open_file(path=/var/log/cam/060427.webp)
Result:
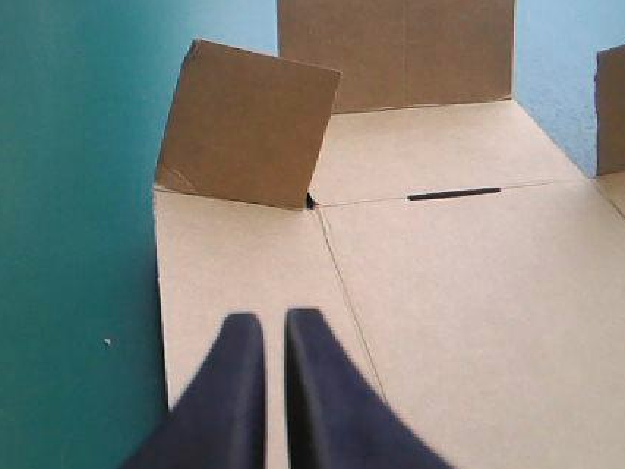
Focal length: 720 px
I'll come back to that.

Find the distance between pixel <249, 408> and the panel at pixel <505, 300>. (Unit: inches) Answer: Around 12.7in.
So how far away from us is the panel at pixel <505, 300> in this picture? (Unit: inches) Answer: I'd say 15.5in.
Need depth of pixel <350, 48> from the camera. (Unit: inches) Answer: 19.7in from the camera.
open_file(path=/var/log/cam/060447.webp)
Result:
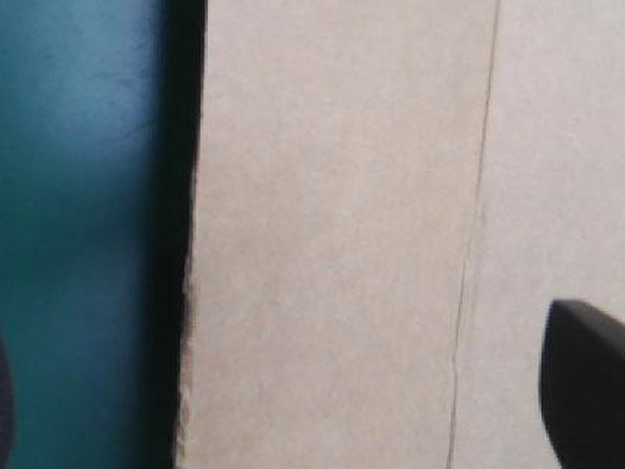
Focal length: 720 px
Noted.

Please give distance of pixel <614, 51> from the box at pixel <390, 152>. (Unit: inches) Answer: About 3.5in apart.
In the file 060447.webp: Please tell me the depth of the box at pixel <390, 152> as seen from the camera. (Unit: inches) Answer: The box at pixel <390, 152> sits about 8.3in away.
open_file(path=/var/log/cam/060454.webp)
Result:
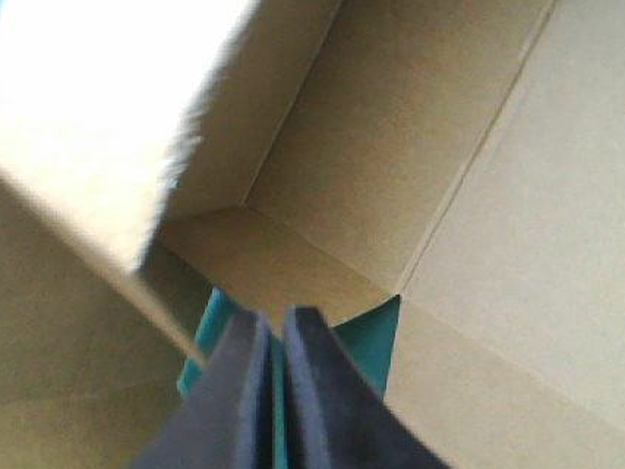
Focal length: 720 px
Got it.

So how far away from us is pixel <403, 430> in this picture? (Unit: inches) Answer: It's roughly 3.2in from the lens.
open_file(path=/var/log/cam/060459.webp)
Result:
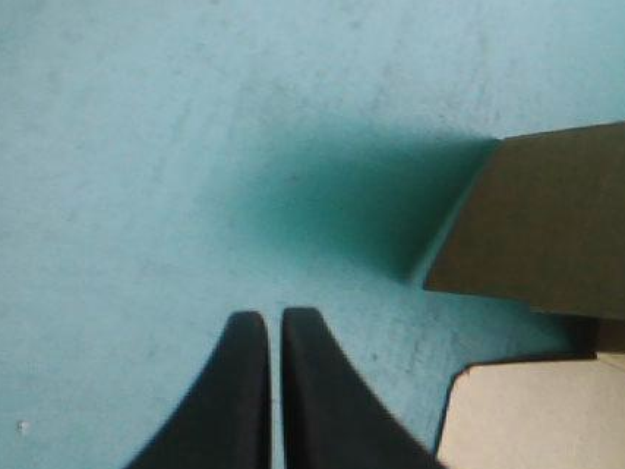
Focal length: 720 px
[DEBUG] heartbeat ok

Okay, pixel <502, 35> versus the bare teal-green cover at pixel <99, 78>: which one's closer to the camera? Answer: The bare teal-green cover at pixel <99, 78> is closest.
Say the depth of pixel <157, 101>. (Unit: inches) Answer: Approximately 10.4in.
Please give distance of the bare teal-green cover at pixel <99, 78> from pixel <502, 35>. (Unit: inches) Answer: Around 9.0in.
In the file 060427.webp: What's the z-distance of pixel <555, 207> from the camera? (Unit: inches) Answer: Maybe 17.9in.
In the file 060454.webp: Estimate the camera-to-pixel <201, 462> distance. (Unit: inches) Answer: Approximately 3.0in.
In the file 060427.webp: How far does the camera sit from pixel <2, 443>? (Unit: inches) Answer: Estimated at 12.4in.
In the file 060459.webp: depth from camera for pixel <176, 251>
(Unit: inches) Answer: The depth is 10.8in.
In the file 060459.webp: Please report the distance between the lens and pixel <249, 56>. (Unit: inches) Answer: Maybe 11.4in.
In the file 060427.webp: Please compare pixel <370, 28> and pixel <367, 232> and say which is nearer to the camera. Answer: The nearer one is pixel <367, 232>.
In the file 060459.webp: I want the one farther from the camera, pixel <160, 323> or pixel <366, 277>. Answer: Pixel <366, 277> is more distant.
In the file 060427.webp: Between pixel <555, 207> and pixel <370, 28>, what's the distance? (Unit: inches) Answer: I'd say 6.7in.
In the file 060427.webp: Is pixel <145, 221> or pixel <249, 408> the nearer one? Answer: Pixel <249, 408> is nearer.
